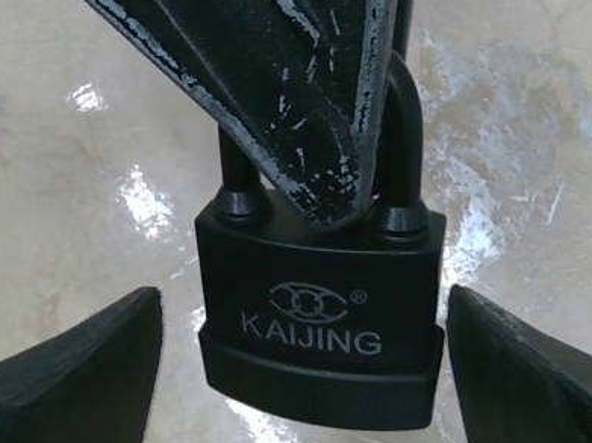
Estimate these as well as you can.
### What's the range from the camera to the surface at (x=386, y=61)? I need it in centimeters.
9.8

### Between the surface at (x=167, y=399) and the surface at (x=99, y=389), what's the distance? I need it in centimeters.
18.0

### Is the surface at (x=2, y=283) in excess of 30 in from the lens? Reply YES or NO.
NO

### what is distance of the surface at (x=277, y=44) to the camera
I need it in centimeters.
9.9

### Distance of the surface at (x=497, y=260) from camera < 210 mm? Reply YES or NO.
NO

